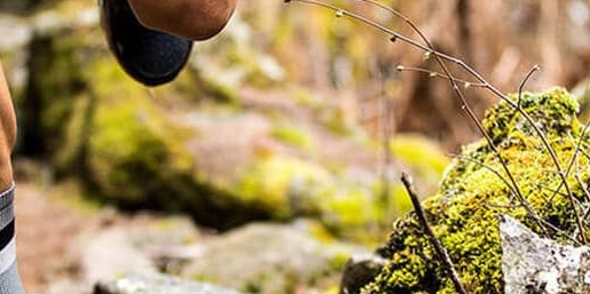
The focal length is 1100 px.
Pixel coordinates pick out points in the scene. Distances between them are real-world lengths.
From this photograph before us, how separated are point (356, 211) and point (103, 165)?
1772mm

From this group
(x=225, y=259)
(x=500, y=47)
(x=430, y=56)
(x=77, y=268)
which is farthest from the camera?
(x=500, y=47)

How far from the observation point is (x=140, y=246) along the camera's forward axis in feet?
19.5

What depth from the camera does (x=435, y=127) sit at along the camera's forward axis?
29.2 ft

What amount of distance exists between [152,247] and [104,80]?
157 cm

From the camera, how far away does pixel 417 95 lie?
892 cm

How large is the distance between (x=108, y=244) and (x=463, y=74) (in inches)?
139

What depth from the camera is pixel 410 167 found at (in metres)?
6.43

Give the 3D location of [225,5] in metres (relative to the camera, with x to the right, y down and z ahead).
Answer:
(-0.15, -0.31, 2.41)

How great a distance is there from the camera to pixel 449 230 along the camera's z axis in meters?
2.26

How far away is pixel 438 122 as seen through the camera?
8.90 metres

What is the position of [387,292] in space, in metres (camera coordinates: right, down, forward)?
(0.19, 0.29, 2.22)

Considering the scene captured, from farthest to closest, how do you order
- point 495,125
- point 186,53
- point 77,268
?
point 77,268 → point 186,53 → point 495,125

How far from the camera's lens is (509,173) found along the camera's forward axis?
2.01 meters

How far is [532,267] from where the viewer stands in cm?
189

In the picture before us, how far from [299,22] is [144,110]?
431 centimetres

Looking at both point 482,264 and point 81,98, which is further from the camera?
point 81,98

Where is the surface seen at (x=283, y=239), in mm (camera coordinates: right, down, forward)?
(-50, 414, 4948)

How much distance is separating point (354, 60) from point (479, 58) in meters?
2.06

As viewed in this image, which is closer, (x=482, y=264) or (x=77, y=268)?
(x=482, y=264)

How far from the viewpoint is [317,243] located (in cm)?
503

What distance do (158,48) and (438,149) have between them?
15.6 feet

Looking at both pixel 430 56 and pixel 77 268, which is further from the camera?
pixel 77 268
